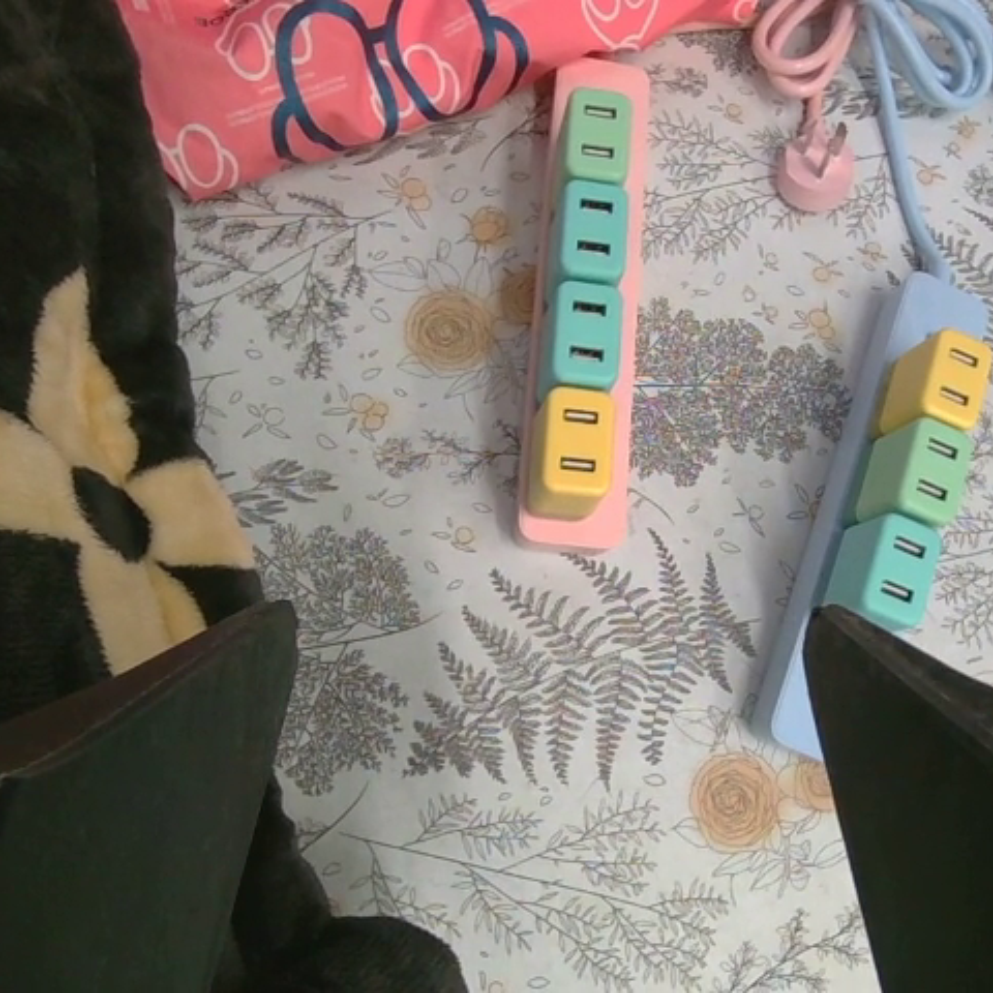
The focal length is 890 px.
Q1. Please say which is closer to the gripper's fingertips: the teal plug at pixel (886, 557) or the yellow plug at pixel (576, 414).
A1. The yellow plug.

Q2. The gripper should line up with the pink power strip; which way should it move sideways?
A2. Right.

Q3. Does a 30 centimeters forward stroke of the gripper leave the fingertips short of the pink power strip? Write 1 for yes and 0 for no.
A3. 0

